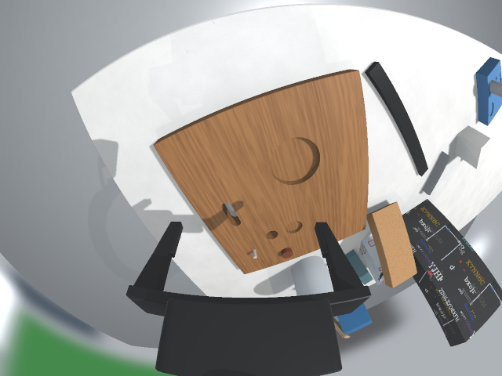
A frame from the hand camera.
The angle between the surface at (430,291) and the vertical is 0 degrees.
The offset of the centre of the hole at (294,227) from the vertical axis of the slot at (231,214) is 7 centimeters.
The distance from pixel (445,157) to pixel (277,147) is 28 centimeters.
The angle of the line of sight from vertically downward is 34 degrees.
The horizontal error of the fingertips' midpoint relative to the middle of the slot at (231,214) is 5 centimeters.
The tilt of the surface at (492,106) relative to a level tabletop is 4 degrees.
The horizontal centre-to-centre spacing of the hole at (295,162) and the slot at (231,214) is 8 centimeters.
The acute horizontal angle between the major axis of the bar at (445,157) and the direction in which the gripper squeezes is 77 degrees.
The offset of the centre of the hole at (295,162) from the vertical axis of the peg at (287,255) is 12 centimeters.
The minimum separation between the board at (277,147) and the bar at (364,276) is 7 centimeters.
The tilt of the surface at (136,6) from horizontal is 0 degrees.
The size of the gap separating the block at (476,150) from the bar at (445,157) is 4 centimeters.
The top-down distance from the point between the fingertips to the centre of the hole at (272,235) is 9 centimeters.
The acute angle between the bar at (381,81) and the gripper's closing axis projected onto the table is 38 degrees.
